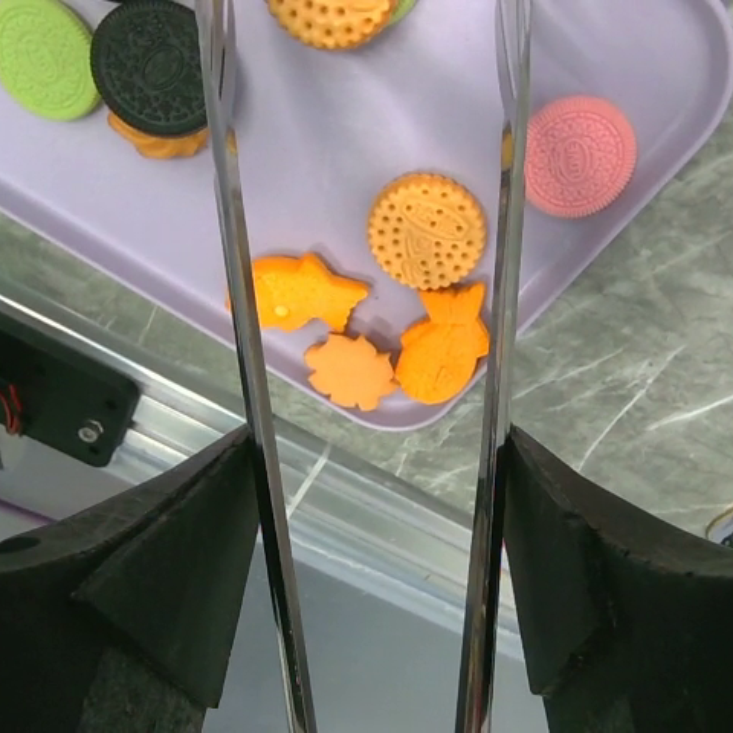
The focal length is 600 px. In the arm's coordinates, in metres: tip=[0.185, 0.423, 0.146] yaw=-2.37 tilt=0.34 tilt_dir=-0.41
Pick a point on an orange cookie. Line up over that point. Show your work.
Orange cookie: at (428, 228)
Where the gripper would land: (429, 257)
Error right in the image ≈ 0.000 m
Error up in the image ≈ 0.013 m
Image right, in the arm's axes = (cos(yaw), sin(yaw)) = (cos(-2.37), sin(-2.37)) = (-0.717, -0.697)
Image up, in the arm's axes = (-sin(yaw), cos(yaw)) = (0.697, -0.717)
Move = error right * image right + error up * image up = 0.000 * (-0.717, -0.697) + 0.013 * (0.697, -0.717) = (0.009, -0.009) m
New position = tip + move = (0.185, 0.423) + (0.009, -0.009) = (0.194, 0.414) m
Distance to move = sqrt(0.009^2 + (-0.009)^2) = 0.013 m
Already lined up (within 0.02 m)? 0.013 < 0.02, so yes
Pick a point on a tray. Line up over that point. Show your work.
Tray: at (333, 125)
Where the gripper would land: (429, 257)
Error right in the image ≈ -0.039 m
Error up in the image ≈ 0.049 m
Image right, in the arm's axes = (cos(yaw), sin(yaw)) = (cos(-2.37), sin(-2.37)) = (-0.717, -0.697)
Image up, in the arm's axes = (-sin(yaw), cos(yaw)) = (0.697, -0.717)
Move = error right * image right + error up * image up = -0.039 * (-0.717, -0.697) + 0.049 * (0.697, -0.717) = (0.062, -0.008) m
New position = tip + move = (0.185, 0.423) + (0.062, -0.008) = (0.247, 0.415) m
Distance to move = sqrt(0.062^2 + (-0.008)^2) = 0.063 m
Already lined up (within 0.02 m)? 0.063 >= 0.02, so no
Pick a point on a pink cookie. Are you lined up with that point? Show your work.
Pink cookie: at (581, 145)
Where the gripper would land: (429, 257)
Error right in the image ≈ 0.055 m
Error up in the image ≈ 0.045 m
Image right, in the arm's axes = (cos(yaw), sin(yaw)) = (cos(-2.37), sin(-2.37)) = (-0.717, -0.697)
Image up, in the arm's axes = (-sin(yaw), cos(yaw)) = (0.697, -0.717)
Move = error right * image right + error up * image up = 0.055 * (-0.717, -0.697) + 0.045 * (0.697, -0.717) = (-0.008, -0.071) m
New position = tip + move = (0.185, 0.423) + (-0.008, -0.071) = (0.177, 0.352) m
Distance to move = sqrt((-0.008)^2 + (-0.071)^2) = 0.071 m
Lined up (within 0.02 m)? 0.071 >= 0.02, so no
